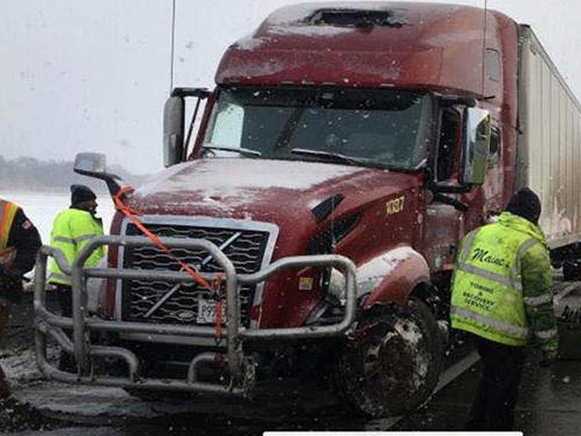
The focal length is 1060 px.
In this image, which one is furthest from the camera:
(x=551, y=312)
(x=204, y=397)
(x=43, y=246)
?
(x=204, y=397)

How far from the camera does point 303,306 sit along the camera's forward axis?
697 cm

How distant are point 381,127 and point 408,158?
365 millimetres

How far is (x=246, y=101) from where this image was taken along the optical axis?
9.13 metres

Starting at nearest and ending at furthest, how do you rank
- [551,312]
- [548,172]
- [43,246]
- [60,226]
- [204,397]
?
1. [551,312]
2. [43,246]
3. [204,397]
4. [60,226]
5. [548,172]

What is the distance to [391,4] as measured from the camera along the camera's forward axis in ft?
32.9

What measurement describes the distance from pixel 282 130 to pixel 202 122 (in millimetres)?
865

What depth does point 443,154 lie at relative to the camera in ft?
28.7

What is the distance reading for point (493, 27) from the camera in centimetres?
1066

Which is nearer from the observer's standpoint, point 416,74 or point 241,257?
point 241,257

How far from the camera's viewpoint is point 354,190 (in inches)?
301

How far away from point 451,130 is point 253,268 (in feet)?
8.80

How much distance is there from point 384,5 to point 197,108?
6.76ft

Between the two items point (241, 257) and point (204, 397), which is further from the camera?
point (204, 397)

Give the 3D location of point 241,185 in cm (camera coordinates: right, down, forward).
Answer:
(-34, -23, 750)

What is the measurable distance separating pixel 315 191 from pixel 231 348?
4.73 ft

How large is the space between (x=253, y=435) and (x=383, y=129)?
2785 mm

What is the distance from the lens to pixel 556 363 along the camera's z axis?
10.9m

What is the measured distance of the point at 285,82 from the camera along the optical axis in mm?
9020

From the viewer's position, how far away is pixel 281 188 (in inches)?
292

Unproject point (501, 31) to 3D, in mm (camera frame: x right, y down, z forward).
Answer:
(2198, -1942, 10971)

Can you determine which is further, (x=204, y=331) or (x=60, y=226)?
(x=60, y=226)

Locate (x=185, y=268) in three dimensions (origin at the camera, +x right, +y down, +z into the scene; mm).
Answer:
(-666, 324, 6759)
